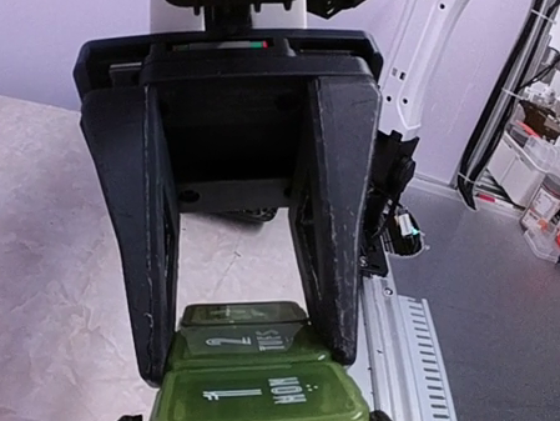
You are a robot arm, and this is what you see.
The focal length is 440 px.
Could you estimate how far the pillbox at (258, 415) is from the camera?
About 7.5 cm from the camera.

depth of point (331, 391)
I'd say 8.3 cm.

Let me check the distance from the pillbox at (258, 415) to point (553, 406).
About 48.6 cm apart.

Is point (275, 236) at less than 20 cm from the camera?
No

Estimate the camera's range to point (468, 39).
64.0 cm.

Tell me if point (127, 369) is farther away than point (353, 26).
No

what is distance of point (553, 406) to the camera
39.8 cm, roughly.

